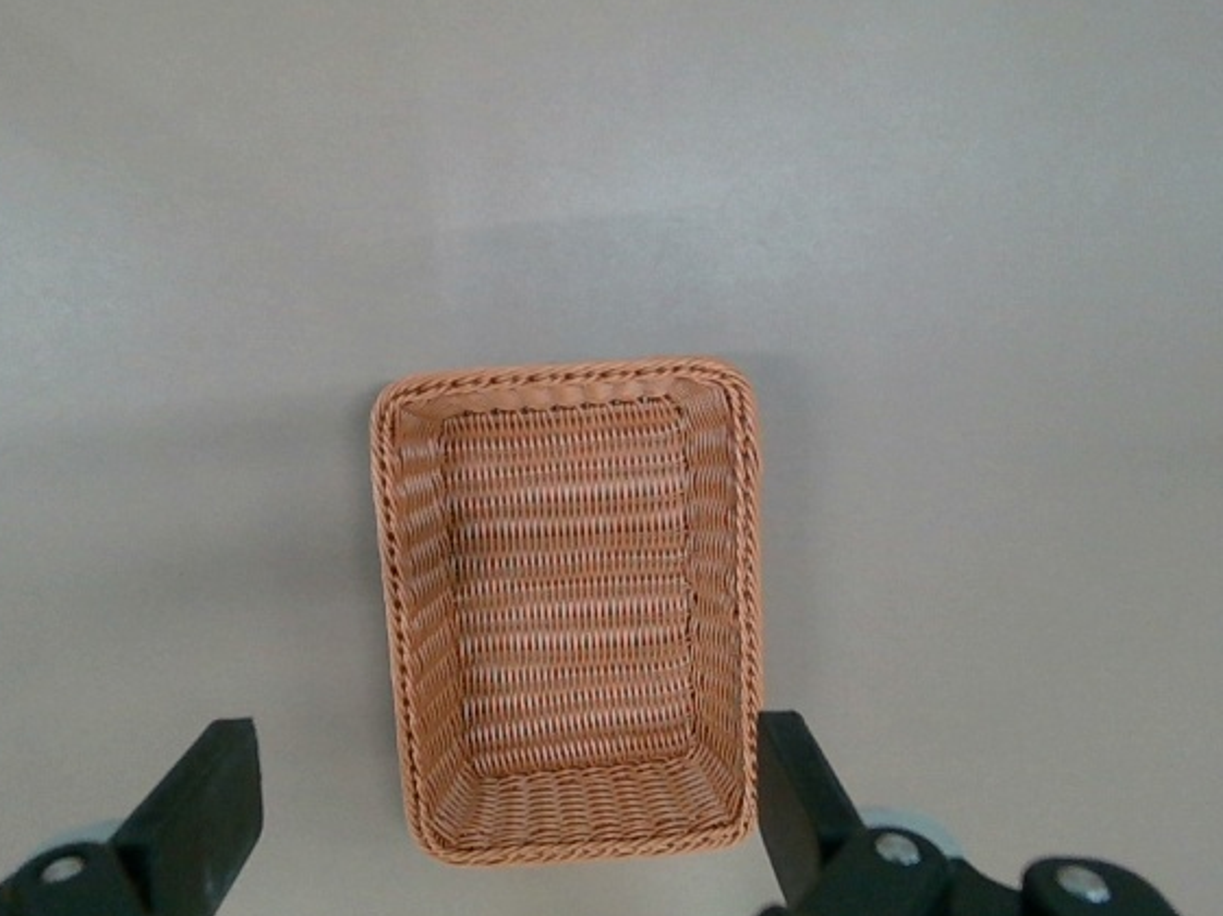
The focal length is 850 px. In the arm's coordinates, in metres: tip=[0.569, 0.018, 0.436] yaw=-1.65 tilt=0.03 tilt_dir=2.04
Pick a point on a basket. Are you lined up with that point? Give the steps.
Basket: pixel (567, 507)
Going straight down, the gripper lands at: (561, 427)
Error right in the picture ≈ 0.005 m
Error up in the picture ≈ -0.057 m
Picture right, in the arm's axes = (cos(yaw), sin(yaw)) = (cos(-1.65), sin(-1.65)) = (-0.079, -0.997)
Picture up, in the arm's axes = (-sin(yaw), cos(yaw)) = (0.997, -0.079)
Move = error right × picture right + error up × picture up = 0.005 × (-0.079, -0.997) + (-0.057) × (0.997, -0.079) = (-0.057, 0.000) m
Goal = tip + move = (0.569, 0.018) + (-0.057, 0.000) = (0.512, 0.018) m
Distance to move = √((-0.057)² + 0.000²) = 0.057 m
Lined up (within 0.02 m)? 0.057 ≥ 0.02, so no
